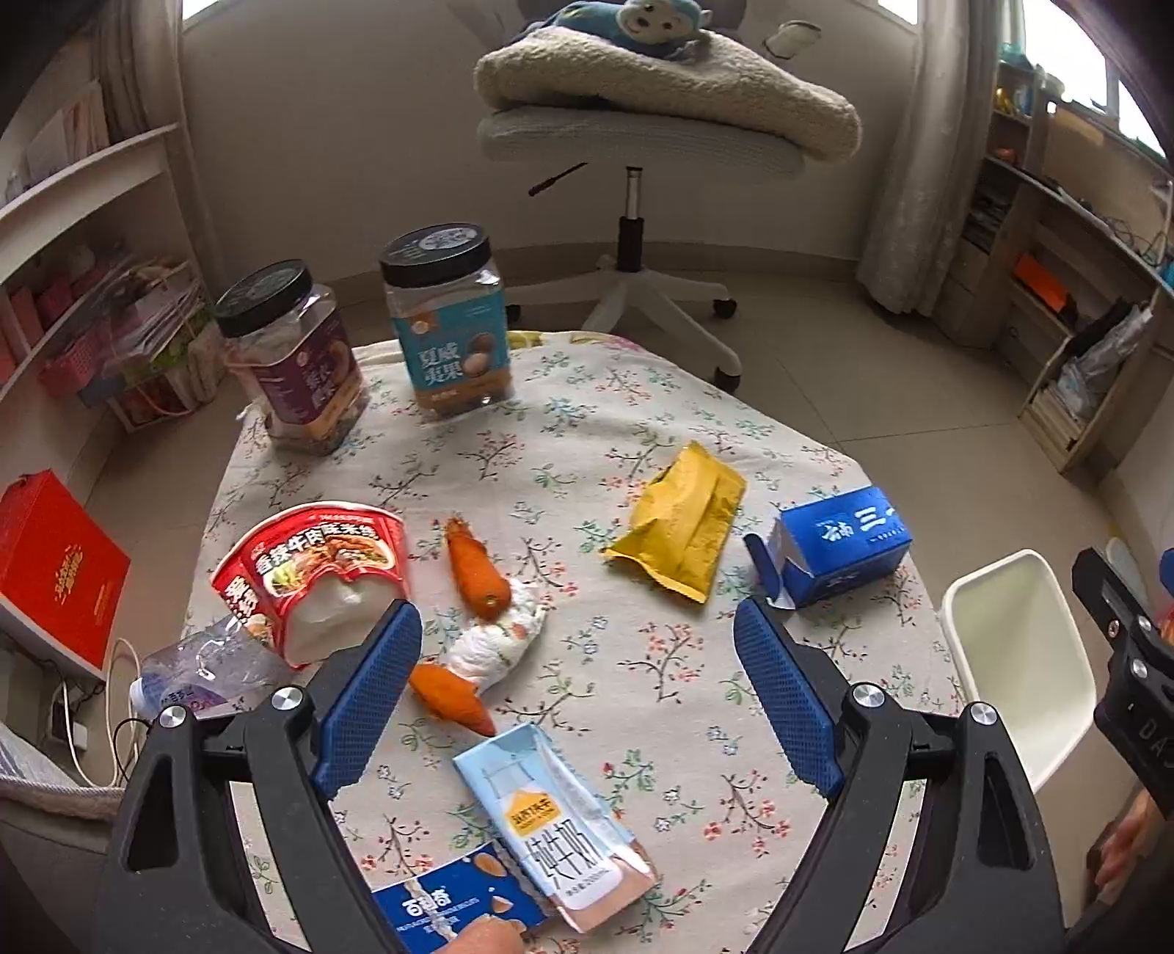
Which is the closer of the two, the floral table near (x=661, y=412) or the red noodle cup?
The red noodle cup, I think.
How far back from the lens is the milk carton?
18.5 cm.
For my lab report, what is the width of the yellow packet?
The yellow packet: about 7.3 cm.
hey which is further back, the yellow packet or the crumpled tissue
The farther one is the yellow packet.
Work out how far the blue box is from the camera's viewpoint.
About 27.5 cm from the camera.
